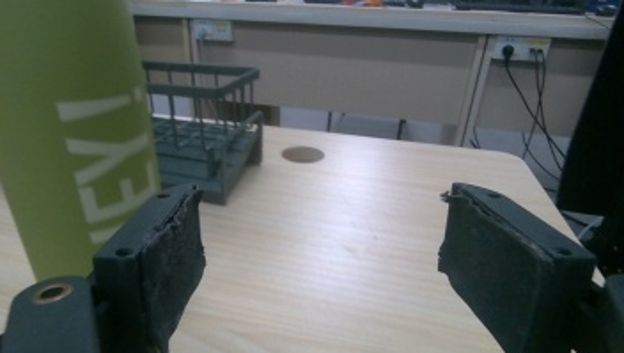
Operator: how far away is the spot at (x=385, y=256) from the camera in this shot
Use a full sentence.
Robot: The spot at (x=385, y=256) lies at roughly 0.288 m from the camera.
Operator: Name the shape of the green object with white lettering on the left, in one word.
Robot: Cylindrical
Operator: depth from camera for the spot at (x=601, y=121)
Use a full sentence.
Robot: The spot at (x=601, y=121) lies at roughly 1.229 m from the camera.
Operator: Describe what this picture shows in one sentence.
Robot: A gripper's two dark jaws are open over a light wood-look table, with a green cylindrical container with white lettering and a dark grey rack on the left, and another desk with wall sockets and cables in the background.
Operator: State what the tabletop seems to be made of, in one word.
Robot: Wood
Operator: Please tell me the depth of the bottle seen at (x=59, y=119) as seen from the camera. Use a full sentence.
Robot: The camera is separated from the bottle seen at (x=59, y=119) by 0.146 m.
